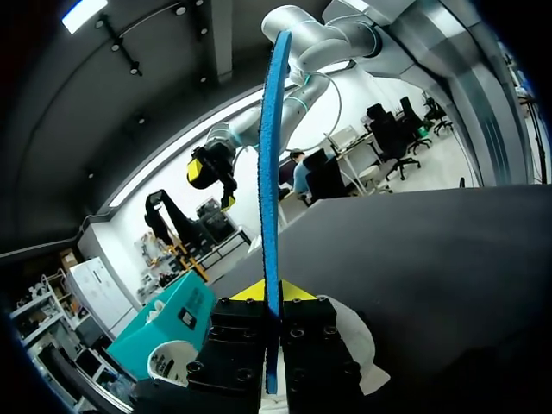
From where the picture was taken, pixel 333,237 is about 0.48 m away.
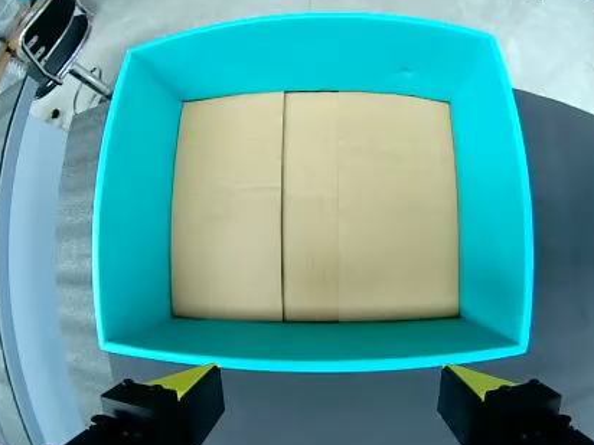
From where the picture was taken, pixel 271,349 is about 0.23 m away.
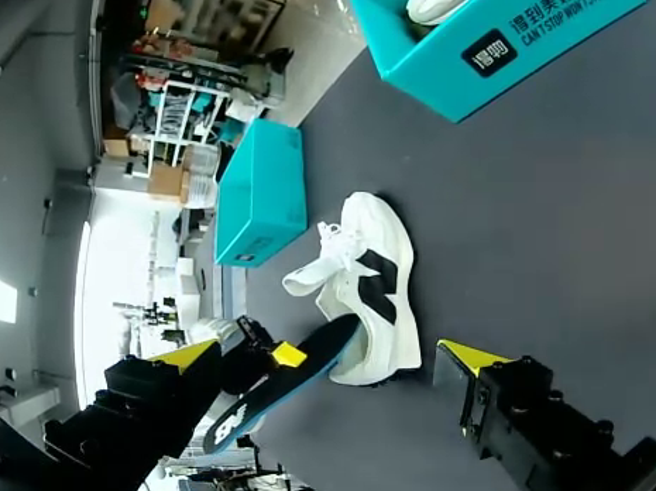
From where the picture was taken, pixel 435,168 is about 0.39 m away.
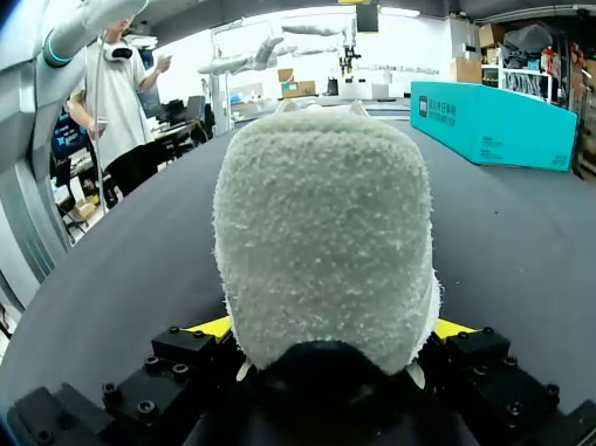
From where the picture was taken, pixel 390,105 is about 1.23 m away.
